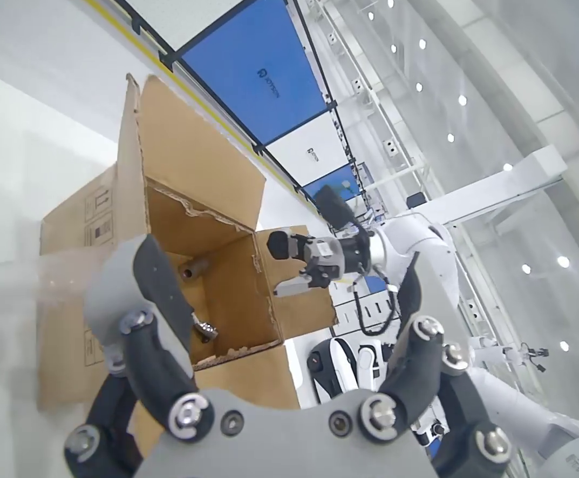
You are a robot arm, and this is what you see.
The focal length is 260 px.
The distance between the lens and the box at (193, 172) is 381 millimeters.
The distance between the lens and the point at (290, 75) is 2560 millimeters.
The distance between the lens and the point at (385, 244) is 389 millimeters.
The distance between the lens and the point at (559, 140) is 4579 millimeters.
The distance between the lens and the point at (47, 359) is 270 millimeters.
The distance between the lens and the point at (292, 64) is 2445 millimeters.
